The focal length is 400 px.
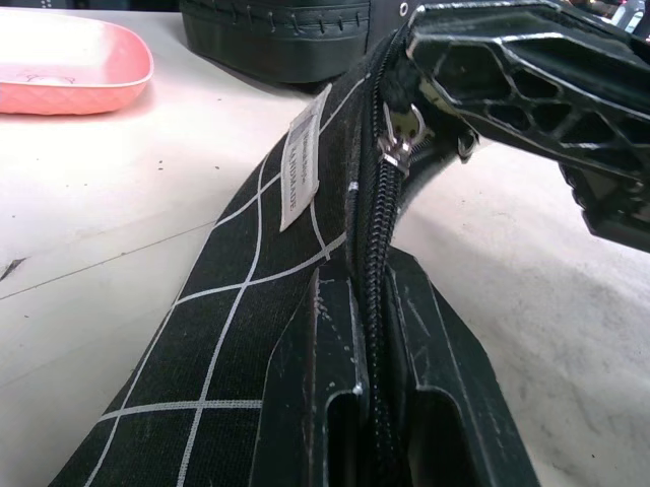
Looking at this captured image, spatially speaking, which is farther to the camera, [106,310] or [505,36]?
[106,310]

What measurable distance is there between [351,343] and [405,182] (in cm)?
4.5

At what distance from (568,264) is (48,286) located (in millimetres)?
288

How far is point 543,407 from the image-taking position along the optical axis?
16.8cm

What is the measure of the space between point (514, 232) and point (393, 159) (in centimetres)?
21.9

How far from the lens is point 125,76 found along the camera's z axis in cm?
32.5

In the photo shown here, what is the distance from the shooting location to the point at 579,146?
0.278ft

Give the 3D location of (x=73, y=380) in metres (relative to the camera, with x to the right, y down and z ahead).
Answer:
(-0.087, 0.047, 0.137)

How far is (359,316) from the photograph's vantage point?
67 mm

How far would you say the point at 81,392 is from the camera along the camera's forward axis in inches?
5.28

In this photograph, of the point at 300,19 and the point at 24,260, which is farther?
the point at 300,19

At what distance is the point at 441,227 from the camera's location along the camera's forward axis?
0.858ft

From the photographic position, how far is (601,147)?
0.083 meters

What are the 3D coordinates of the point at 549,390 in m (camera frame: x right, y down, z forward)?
(0.100, 0.064, 0.176)

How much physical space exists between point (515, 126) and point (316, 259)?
5.5 centimetres

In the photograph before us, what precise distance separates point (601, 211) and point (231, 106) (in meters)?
0.311

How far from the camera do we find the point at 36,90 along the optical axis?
23.8 centimetres

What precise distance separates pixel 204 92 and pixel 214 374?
1.059 ft

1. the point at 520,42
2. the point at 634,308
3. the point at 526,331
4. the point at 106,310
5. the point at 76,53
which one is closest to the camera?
the point at 520,42

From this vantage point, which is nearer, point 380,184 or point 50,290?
point 380,184

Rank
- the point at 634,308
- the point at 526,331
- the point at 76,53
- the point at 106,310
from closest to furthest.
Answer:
the point at 106,310 → the point at 526,331 → the point at 634,308 → the point at 76,53

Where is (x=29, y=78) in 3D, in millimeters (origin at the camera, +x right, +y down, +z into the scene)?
(-212, -122, 284)

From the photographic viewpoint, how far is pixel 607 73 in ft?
0.249
